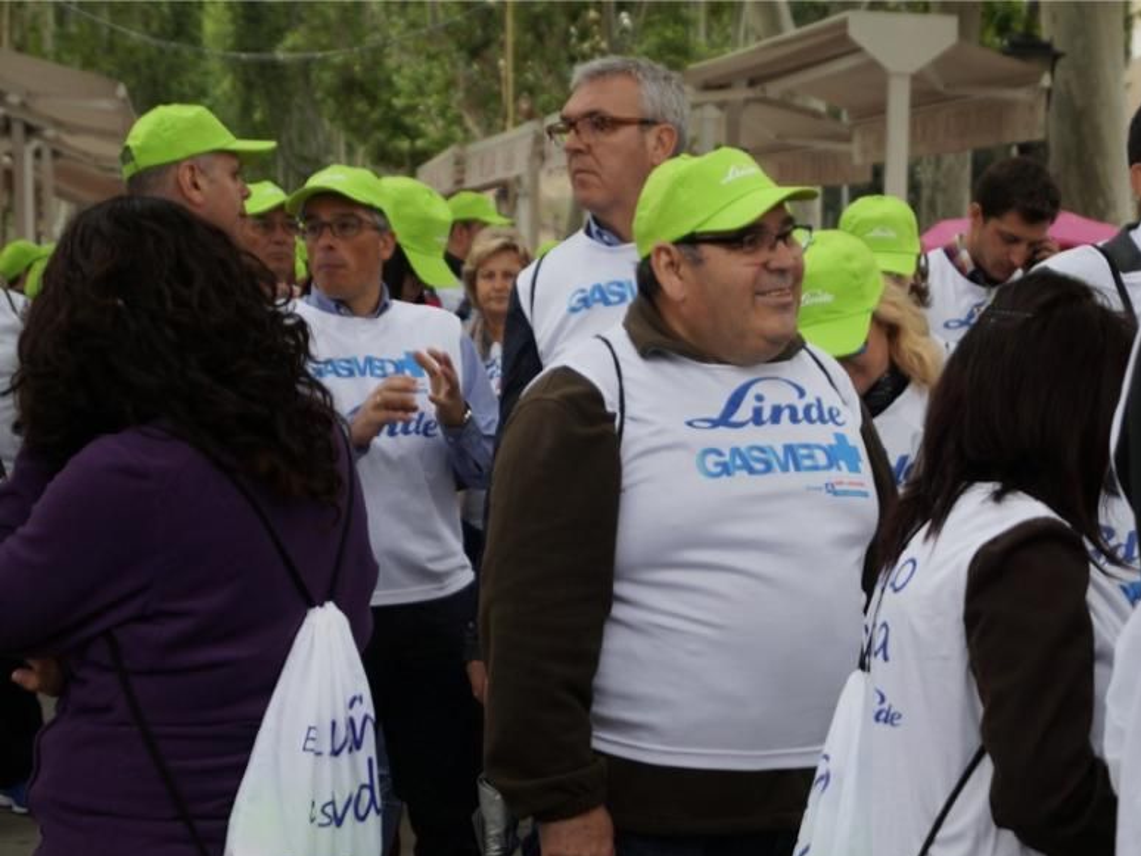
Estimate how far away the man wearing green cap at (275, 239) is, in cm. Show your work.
Edges: (268, 180), (283, 297)
Real size ≈ 38.0 cm
Size in the image = √((283 - 268)² + (297 - 180)²) = 118 px
Focal length ≈ 2320 px
Distance = focal length · real size / size in the image = 2320 · 38.0 / 118 = 747.1 cm
